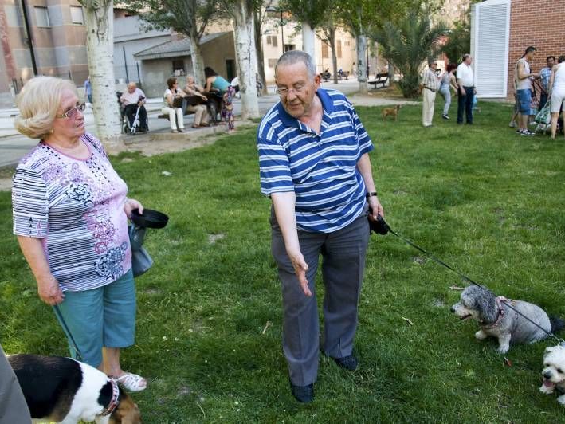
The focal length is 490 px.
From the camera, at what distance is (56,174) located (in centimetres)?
221

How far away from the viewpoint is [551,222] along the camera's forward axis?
5197 mm

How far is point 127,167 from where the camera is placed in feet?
29.0

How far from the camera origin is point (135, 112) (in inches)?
545

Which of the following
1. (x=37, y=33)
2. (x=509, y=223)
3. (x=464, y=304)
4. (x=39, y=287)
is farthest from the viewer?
(x=37, y=33)

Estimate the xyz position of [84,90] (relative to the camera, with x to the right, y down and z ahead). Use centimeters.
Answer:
(-1410, -864, 3471)

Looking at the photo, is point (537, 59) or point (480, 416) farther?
point (537, 59)

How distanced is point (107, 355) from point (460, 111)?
1186 cm

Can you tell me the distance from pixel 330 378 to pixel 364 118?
12.4m

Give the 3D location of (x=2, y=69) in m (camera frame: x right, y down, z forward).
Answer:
(-19.61, -9.97, 34.20)

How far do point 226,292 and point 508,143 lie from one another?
768 cm

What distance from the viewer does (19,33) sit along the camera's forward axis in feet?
115

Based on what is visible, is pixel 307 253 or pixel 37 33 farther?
pixel 37 33

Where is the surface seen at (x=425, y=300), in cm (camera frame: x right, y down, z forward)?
(110, 68, 379)

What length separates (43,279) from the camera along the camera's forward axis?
2.26 metres

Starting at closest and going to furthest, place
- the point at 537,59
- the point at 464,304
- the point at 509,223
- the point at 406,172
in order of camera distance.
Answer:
1. the point at 464,304
2. the point at 509,223
3. the point at 406,172
4. the point at 537,59

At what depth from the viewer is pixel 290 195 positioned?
2.43 metres

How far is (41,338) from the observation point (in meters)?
3.43

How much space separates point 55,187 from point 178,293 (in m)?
2.06

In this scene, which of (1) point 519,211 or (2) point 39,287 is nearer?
(2) point 39,287

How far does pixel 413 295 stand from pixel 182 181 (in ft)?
15.9

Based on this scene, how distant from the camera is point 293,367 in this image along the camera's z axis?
280 cm

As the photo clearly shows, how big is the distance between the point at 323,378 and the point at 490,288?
177 cm
